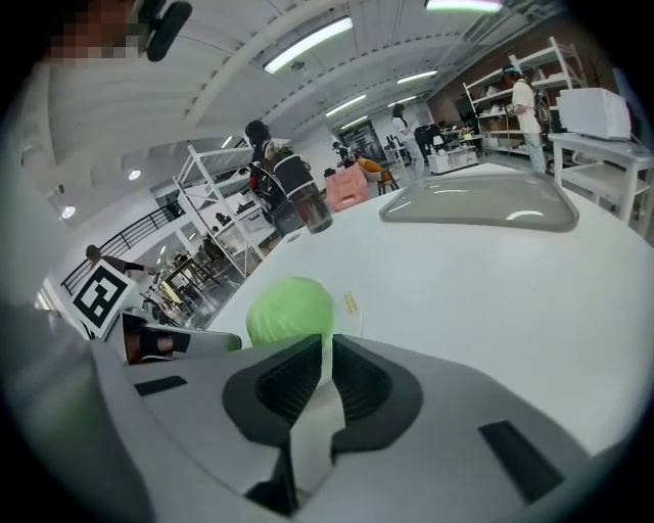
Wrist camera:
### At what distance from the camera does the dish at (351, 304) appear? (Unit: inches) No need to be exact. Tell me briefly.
The camera sees the dish at (351, 304) at a depth of 7 in.

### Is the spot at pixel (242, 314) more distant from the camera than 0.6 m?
nope

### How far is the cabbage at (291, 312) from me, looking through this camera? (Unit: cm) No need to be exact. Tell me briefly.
In camera coordinates, the cabbage at (291, 312) has a depth of 13 cm.

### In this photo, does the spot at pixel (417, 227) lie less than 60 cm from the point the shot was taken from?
yep

